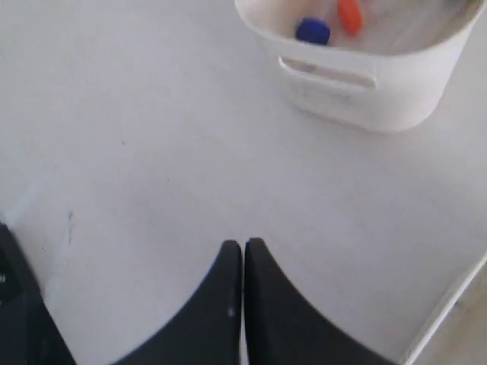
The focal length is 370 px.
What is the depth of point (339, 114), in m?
0.362
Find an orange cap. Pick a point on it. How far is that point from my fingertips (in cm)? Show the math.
Where the fingertips would meet: at (240, 266), depth ≈ 12.0 cm
Orange cap: at (351, 15), depth ≈ 39.7 cm
Ahead = object depth − fingertip depth = 39.7 − 12.0 = 27.7 cm
Right of the fingertips ≈ 11.5 cm
Down from the fingertips ≈ -19.1 cm
Distance = √(ahead² + right² + down²) = √(27.7² + 11.5² + (-19.1)²) = 35.6 cm
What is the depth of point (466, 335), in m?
0.298
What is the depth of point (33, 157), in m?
0.514
